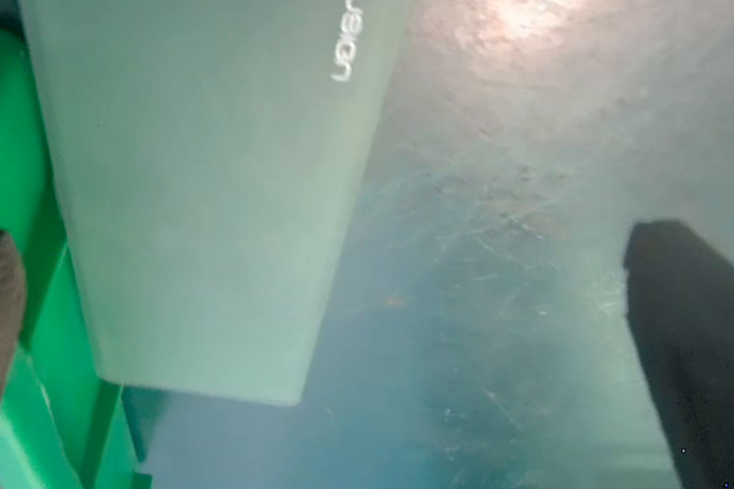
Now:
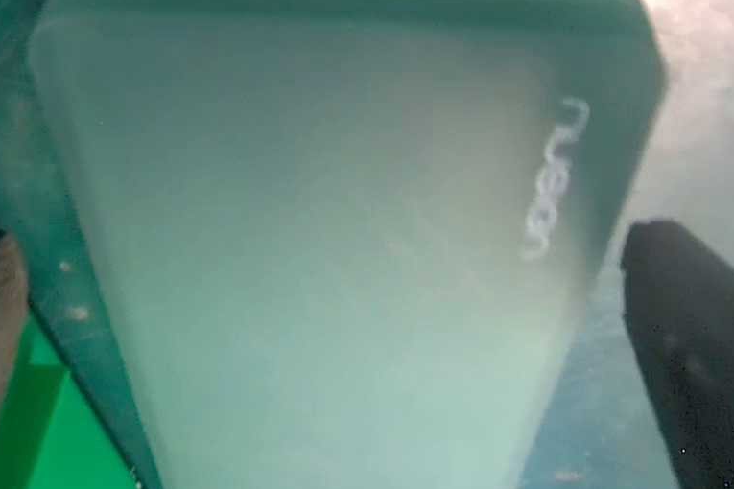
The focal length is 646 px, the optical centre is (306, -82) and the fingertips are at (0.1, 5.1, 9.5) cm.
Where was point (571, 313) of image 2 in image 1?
[368, 124]
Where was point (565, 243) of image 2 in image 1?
[362, 72]
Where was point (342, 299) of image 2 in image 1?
[210, 107]
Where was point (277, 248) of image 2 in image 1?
[166, 63]
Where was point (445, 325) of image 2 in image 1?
[283, 134]
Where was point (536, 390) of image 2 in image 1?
[347, 188]
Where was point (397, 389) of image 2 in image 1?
[248, 179]
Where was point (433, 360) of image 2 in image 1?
[275, 162]
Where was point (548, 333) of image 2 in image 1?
[354, 140]
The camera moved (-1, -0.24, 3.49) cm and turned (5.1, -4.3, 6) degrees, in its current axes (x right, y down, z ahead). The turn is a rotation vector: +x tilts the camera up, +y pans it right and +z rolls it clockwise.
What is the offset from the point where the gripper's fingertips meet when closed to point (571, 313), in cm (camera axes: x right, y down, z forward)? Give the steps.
Same point in image 1: (368, 124)
Lens distortion: small
With the camera's turn undone = (368, 124) rotated by (-5.1, 4.3, -6) degrees = (446, 181)
Parallax in y = 181 - 313 = -132 px
Pixels from centre = 181 - (-82) = 263 px
Depth = (focal length * move down - pixels from centre * move ahead) / parallax = (646 * (-0.24) - 263 * 3.49) / (-132) = (-155.04 - 917.87) / (-132) = -1072.91 / (-132) = 8.1 cm
Right of the camera ≈ 3.3 cm
Down from the camera ≈ 4.6 cm
Offset = (right, down, depth) - fingertips = (3.3, 4.6, 8.1) - (0.1, 5.1, 9.5) = (3.2, -0.5, -1.4) cm
Between the fingers? maybe
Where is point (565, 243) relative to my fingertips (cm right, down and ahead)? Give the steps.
Same point in image 1: (362, 72)
Lens distortion: small
With the camera's turn undone = (362, 72) rotated by (-5.1, 4.3, -6) degrees = (433, 127)
Parallax in x = 433 - 565 = -132 px
Pixels from centre = 433 - 306 = 127 px
Depth = (focal length * move right - pixels from centre * move ahead) / parallax = (646 * (-1) - 127 * 3.49) / (-132) = (-646 - 443.23) / (-132) = -1089.23 / (-132) = 8.3 cm
Right of the camera ≈ 3.3 cm
Down from the camera ≈ 3.9 cm
Offset = (right, down, depth) - fingertips = (3.3, 3.9, 8.3) - (0.1, 5.1, 9.5) = (3.2, -1.2, -1.2) cm
Between the fingers? maybe
